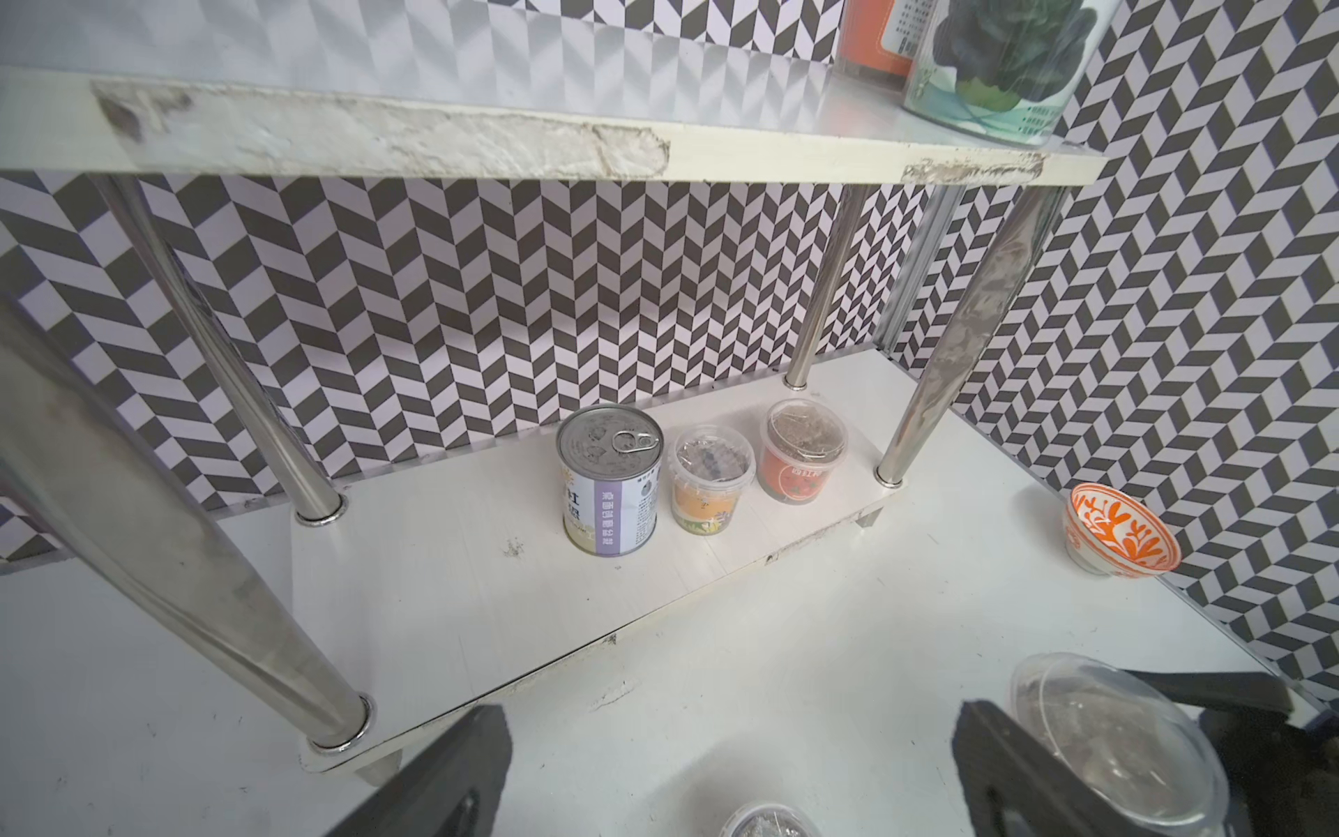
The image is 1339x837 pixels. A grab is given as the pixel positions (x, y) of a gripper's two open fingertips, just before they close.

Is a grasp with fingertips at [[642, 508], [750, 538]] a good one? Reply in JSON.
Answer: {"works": false, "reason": "slips"}

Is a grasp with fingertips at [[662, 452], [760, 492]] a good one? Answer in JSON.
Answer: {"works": true}

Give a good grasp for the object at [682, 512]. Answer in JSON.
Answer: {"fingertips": [[664, 453], [757, 501]]}

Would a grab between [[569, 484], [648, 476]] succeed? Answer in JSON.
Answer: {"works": false, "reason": "too_narrow"}

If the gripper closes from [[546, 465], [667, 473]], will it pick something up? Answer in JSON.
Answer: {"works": true}

